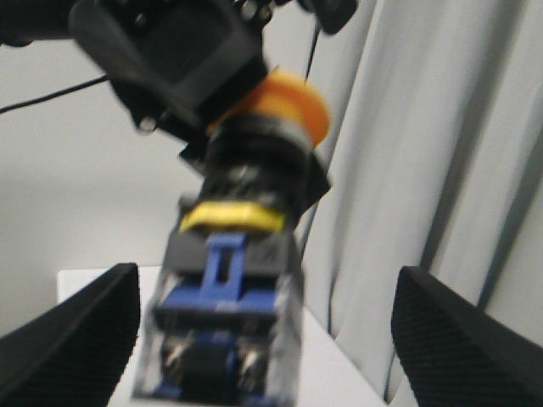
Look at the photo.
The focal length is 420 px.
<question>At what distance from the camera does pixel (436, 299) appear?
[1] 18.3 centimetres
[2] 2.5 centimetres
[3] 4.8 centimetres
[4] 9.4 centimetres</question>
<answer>[4] 9.4 centimetres</answer>
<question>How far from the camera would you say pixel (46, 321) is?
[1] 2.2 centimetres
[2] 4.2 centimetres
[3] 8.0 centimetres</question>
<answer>[3] 8.0 centimetres</answer>
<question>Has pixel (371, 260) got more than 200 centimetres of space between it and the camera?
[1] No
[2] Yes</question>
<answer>[1] No</answer>
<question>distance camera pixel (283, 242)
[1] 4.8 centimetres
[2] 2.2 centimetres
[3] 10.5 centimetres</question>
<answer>[3] 10.5 centimetres</answer>
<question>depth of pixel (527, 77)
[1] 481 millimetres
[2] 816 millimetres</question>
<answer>[1] 481 millimetres</answer>
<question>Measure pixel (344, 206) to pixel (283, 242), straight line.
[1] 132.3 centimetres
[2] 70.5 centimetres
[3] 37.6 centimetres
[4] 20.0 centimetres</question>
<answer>[2] 70.5 centimetres</answer>
